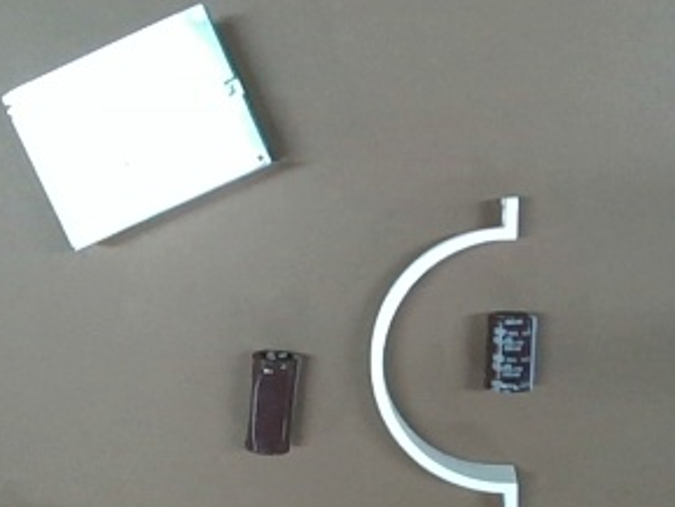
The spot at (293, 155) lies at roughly 56.7 cm from the camera.
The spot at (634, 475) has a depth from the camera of 57.7 cm.
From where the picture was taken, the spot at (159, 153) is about 53.2 cm away.
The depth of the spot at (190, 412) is 58.6 cm.
